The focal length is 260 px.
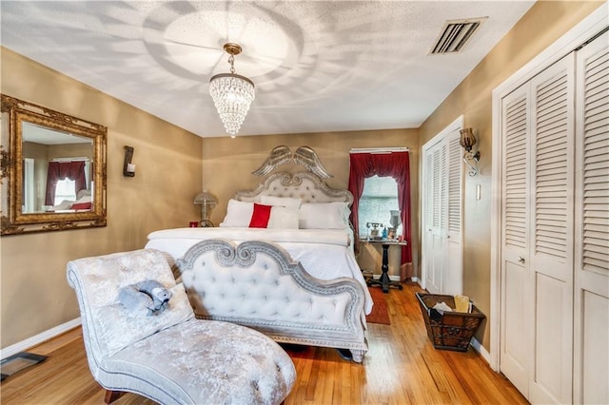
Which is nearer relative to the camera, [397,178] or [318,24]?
[318,24]

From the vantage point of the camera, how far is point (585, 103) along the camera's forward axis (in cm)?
127

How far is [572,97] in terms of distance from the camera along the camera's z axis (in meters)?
1.33

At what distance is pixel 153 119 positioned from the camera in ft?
12.1

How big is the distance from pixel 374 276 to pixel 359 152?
6.65 feet

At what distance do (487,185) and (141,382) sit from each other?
2648 millimetres

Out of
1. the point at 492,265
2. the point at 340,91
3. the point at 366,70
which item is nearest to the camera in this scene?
the point at 492,265

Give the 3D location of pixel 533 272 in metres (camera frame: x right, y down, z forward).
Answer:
(1.39, 0.43, 1.60)

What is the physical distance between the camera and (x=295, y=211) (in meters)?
3.66

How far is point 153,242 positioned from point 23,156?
128cm

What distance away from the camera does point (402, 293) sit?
369 cm

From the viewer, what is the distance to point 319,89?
111 inches

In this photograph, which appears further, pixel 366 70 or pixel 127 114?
pixel 127 114

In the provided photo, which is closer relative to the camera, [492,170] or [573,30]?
[573,30]

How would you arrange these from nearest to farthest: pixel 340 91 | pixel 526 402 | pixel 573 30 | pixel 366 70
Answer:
pixel 573 30, pixel 526 402, pixel 366 70, pixel 340 91

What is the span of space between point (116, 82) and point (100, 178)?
1035 mm

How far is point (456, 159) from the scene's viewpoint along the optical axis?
2725 millimetres

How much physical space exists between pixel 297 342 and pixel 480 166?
210 cm

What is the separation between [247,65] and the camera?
2318 millimetres

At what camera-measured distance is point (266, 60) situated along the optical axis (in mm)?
2232

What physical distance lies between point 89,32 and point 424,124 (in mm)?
3874

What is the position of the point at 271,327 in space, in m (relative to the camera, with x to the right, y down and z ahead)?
(-0.27, 1.02, 2.13)

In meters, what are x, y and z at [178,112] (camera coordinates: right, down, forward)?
(-1.73, -1.23, 3.59)
